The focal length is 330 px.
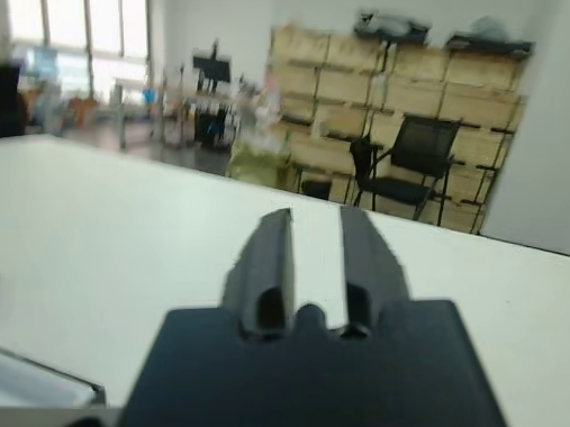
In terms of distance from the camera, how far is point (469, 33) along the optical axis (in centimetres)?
258.4

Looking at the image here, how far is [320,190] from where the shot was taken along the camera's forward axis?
8.304 feet

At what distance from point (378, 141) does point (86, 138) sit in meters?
3.15

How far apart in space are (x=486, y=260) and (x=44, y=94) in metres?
4.45

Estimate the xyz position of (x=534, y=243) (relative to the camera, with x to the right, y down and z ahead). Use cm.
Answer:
(175.8, 20.7, 218.1)

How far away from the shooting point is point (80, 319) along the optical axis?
29.9 cm

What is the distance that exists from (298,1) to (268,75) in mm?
759

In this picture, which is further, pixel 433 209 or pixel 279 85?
pixel 279 85

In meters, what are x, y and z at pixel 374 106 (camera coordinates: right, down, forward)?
(0.745, -0.888, 2.745)

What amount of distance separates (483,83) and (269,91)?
74.60 inches

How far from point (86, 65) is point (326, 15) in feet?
11.02

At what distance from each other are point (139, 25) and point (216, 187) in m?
5.70

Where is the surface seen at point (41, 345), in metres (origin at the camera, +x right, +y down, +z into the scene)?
(-0.185, 0.101, 0.267)

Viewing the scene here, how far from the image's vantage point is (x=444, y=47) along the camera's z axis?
8.767ft

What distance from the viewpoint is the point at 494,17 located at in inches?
106.28

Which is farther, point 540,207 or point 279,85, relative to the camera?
point 279,85

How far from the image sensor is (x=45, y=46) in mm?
4165

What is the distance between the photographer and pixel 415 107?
8.431 ft

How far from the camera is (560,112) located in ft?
6.61

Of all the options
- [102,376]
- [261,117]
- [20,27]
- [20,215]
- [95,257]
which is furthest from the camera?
[20,27]

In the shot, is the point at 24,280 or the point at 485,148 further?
the point at 485,148

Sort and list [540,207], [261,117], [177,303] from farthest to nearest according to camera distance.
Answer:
[261,117] > [540,207] > [177,303]

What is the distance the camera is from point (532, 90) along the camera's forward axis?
2127 mm
